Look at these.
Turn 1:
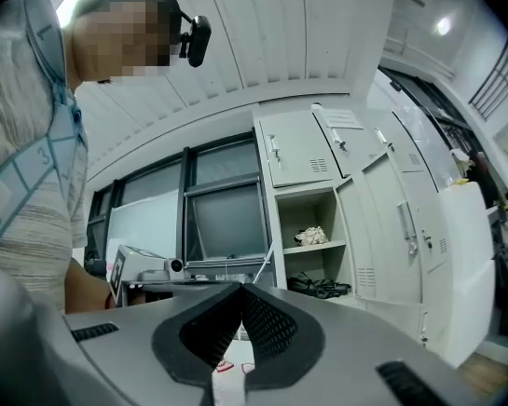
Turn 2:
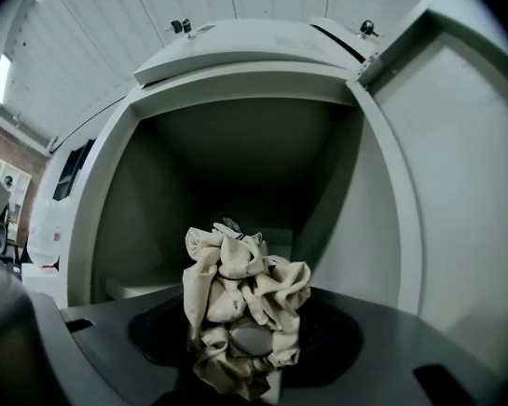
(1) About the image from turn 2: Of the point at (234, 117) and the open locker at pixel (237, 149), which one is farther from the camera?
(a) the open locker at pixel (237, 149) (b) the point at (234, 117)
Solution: (a) the open locker at pixel (237, 149)
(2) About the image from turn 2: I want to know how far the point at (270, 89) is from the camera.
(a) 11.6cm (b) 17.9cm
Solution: (a) 11.6cm
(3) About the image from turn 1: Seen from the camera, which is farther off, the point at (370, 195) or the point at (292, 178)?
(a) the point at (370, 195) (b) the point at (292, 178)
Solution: (b) the point at (292, 178)
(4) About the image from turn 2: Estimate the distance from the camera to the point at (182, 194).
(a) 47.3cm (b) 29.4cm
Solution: (b) 29.4cm
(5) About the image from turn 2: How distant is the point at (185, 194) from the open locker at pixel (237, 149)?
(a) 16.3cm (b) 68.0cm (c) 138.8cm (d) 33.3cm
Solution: (a) 16.3cm
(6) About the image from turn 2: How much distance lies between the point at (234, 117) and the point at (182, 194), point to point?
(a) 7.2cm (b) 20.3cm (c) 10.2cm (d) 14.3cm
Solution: (b) 20.3cm
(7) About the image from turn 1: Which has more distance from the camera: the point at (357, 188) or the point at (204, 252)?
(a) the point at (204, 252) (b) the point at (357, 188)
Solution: (a) the point at (204, 252)
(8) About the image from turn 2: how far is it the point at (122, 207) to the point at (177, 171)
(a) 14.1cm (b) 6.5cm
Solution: (a) 14.1cm
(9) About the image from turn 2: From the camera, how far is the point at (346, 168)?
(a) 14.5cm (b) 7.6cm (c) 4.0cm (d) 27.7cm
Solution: (a) 14.5cm
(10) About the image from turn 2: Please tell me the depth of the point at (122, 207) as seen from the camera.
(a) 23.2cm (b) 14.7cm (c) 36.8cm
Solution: (b) 14.7cm
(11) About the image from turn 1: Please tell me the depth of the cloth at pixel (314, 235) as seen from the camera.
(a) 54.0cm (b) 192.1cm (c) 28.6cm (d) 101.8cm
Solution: (a) 54.0cm
